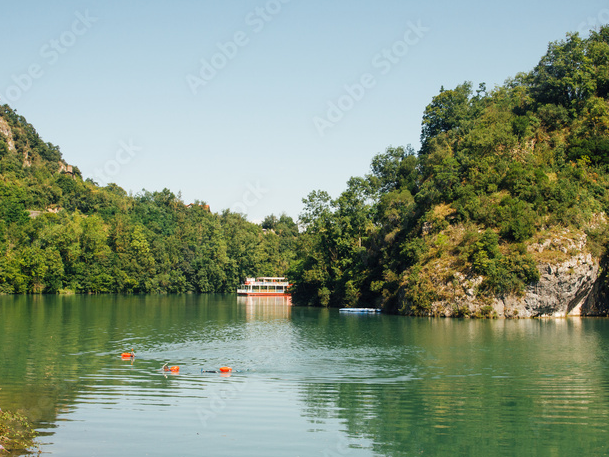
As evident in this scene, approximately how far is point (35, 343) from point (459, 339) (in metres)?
29.4

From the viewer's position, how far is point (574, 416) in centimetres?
2374

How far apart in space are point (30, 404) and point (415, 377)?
17.0 m

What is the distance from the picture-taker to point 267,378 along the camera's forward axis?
32783 mm

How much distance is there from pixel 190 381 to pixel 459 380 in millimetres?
12242

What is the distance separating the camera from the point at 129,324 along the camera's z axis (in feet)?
206

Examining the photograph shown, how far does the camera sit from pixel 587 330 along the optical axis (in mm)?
58294

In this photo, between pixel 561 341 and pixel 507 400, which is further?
pixel 561 341

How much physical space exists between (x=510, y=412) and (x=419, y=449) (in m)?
6.52

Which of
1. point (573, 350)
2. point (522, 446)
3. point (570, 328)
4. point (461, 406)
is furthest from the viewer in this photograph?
point (570, 328)

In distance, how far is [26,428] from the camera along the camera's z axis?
68.1 feet

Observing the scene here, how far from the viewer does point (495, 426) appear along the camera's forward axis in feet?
72.7

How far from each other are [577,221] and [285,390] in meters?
58.4

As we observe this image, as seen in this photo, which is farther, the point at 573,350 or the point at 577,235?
the point at 577,235

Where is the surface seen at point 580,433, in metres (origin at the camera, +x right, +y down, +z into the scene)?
(8.41, 6.25, 21.17)

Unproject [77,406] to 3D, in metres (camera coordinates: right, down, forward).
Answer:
(-8.15, 6.40, 24.89)

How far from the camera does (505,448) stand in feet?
63.6

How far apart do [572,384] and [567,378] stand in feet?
5.55

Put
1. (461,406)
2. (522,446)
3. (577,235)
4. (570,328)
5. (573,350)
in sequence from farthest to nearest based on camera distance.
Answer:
1. (577,235)
2. (570,328)
3. (573,350)
4. (461,406)
5. (522,446)

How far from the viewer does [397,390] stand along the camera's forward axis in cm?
2929

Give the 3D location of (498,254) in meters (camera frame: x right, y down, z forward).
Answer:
(21.10, 2.85, 75.80)

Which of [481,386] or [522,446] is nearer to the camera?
[522,446]

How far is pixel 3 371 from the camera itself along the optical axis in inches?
1279
